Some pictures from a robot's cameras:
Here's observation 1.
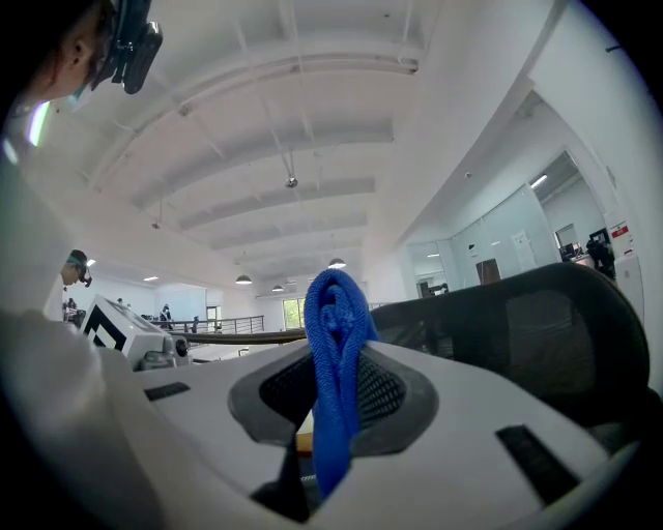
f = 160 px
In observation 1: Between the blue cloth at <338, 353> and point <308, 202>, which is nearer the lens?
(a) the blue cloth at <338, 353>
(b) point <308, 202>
(a) the blue cloth at <338, 353>
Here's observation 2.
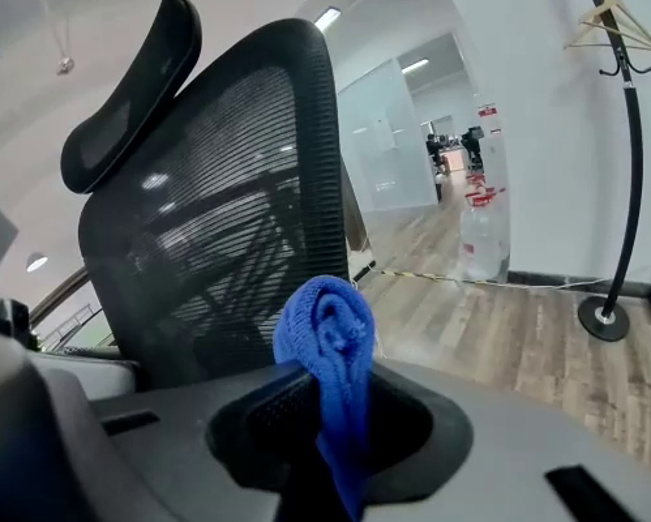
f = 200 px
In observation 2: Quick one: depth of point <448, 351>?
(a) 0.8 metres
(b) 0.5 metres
(a) 0.8 metres
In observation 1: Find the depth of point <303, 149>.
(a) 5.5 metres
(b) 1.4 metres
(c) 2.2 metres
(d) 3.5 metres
(c) 2.2 metres
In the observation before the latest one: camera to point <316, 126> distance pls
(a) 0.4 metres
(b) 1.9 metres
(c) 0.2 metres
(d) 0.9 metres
(b) 1.9 metres
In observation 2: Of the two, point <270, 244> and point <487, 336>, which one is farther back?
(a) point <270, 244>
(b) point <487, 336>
(b) point <487, 336>
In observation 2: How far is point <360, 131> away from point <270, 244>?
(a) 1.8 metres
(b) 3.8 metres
(b) 3.8 metres
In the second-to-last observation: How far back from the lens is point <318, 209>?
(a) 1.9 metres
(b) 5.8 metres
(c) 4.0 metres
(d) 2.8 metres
(c) 4.0 metres
